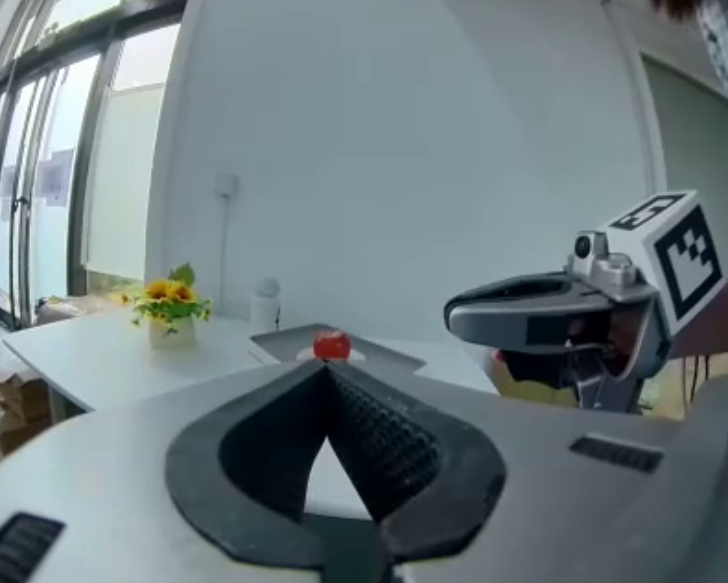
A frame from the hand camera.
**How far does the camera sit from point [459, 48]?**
0.837m

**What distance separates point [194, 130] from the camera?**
0.884m

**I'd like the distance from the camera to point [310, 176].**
0.932m

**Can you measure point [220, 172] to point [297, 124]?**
0.363m

